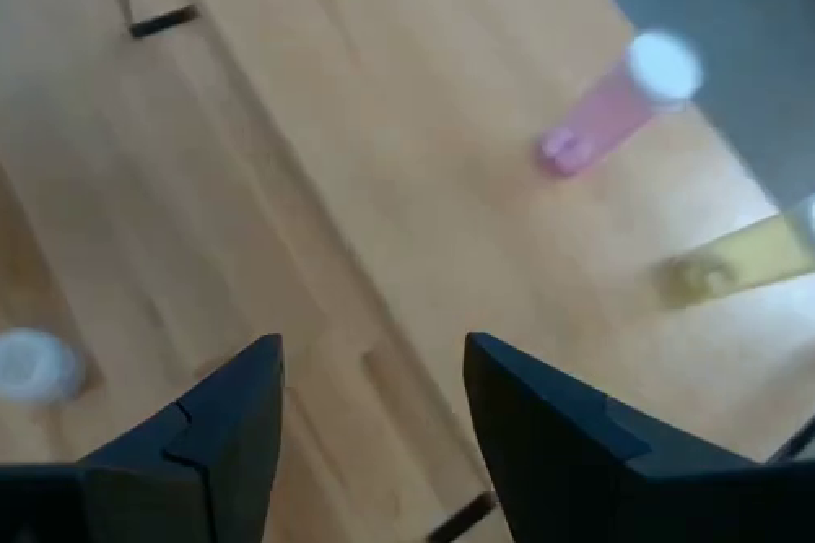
Q: If air were blown at the white cap seen at (x=31, y=368) from the outside inward toward the photo's middle, which way would the white cap seen at (x=31, y=368) be pushed, right or left?
A: right
Q: Turning the picture a quarter turn clockwise, is the white cap seen at (x=31, y=368) then below or above the pale yellow bottle seen at (x=786, y=246)?
A: above
Q: With y growing downward, would a filter keeping objects whose y is smaller than the y of the pale yellow bottle seen at (x=786, y=246) keep the pink bottle seen at (x=649, y=86)?
A: yes
Q: From the camera's view, is the claim 'the pale yellow bottle seen at (x=786, y=246) is not right of the pink bottle seen at (x=649, y=86)' mistaken?
A: yes
